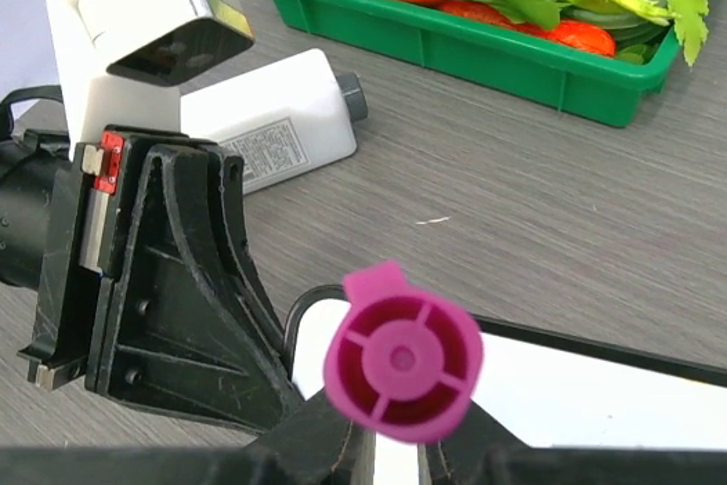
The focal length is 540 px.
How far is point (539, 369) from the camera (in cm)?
18.9
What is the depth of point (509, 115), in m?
0.43
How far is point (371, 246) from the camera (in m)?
0.39
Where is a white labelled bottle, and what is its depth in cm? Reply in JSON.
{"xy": [274, 125], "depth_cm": 37.9}
